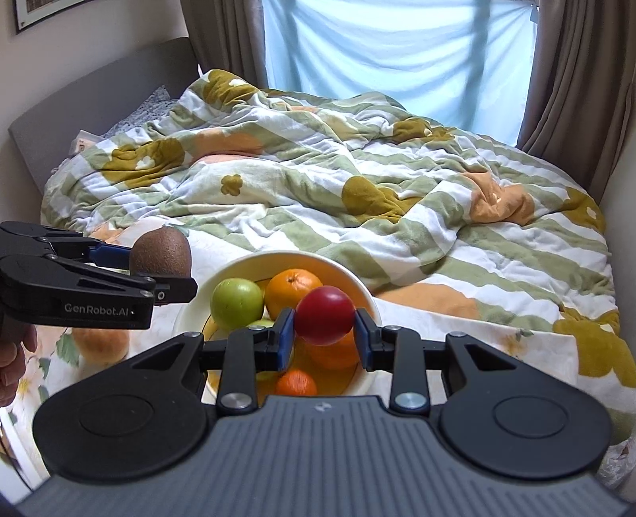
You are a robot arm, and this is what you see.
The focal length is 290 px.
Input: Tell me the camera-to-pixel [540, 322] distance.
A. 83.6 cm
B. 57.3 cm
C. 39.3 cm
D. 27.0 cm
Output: C.
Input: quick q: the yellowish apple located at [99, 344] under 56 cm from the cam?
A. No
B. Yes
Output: B.
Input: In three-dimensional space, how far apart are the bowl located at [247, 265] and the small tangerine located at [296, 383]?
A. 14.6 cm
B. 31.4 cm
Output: A.
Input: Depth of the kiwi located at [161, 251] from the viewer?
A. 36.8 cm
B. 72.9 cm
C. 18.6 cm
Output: C.
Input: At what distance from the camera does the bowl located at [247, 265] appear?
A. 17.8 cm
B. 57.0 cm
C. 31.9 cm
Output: C.
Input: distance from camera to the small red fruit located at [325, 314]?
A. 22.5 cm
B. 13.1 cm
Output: B.
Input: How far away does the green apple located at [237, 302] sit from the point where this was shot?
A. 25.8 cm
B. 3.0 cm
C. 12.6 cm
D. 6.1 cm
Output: A.
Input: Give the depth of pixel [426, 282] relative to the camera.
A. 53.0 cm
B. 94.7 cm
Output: A.
